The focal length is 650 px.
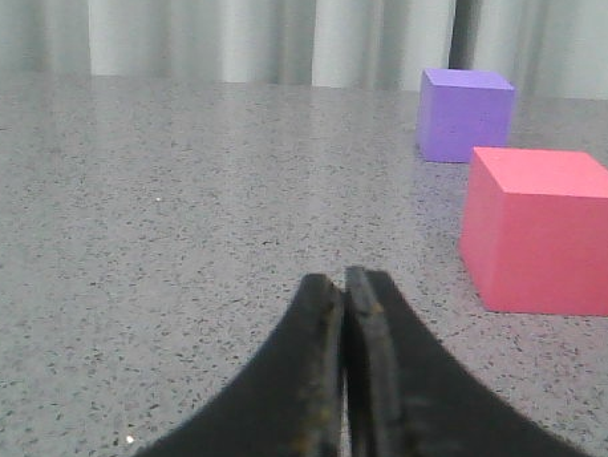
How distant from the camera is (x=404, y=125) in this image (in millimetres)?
571

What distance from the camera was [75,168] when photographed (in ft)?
1.468

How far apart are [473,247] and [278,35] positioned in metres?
0.445

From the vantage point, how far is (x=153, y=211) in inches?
15.32

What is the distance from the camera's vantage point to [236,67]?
692 mm

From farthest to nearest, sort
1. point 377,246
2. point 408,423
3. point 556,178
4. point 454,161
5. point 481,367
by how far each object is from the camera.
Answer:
point 454,161 → point 377,246 → point 556,178 → point 481,367 → point 408,423

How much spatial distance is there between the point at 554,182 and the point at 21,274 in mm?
251

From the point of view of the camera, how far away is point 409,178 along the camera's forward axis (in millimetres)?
454

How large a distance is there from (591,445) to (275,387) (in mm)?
189

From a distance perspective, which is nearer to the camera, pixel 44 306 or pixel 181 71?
pixel 44 306

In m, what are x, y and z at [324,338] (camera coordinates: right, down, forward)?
(0.003, 0.016, 0.096)

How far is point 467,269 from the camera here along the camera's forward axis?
1.108ft

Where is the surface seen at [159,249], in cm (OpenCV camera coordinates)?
(-7.5, 1.0, 34.8)

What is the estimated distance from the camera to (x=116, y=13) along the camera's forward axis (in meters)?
0.672

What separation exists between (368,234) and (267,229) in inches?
2.27

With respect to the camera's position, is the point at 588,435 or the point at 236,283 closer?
the point at 588,435

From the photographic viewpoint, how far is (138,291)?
1.017 feet

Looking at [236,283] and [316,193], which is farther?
[316,193]

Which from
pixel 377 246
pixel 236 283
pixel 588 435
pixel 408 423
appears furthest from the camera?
pixel 377 246

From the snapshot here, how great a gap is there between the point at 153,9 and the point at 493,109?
1.314ft

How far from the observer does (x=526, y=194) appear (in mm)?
278

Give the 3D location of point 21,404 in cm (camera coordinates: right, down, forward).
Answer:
(-9.8, 6.1, 24.2)

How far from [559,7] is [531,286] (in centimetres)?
50.3
